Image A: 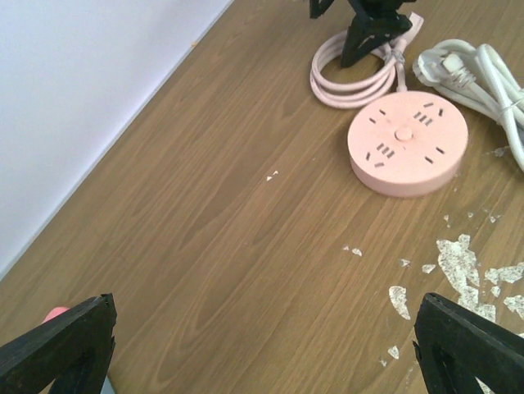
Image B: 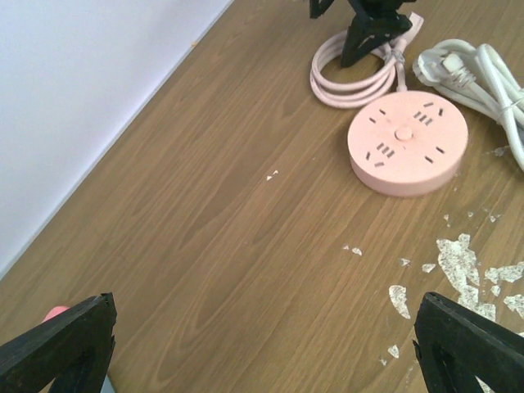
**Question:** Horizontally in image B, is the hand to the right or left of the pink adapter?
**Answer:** left

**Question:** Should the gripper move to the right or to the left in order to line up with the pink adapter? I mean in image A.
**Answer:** right

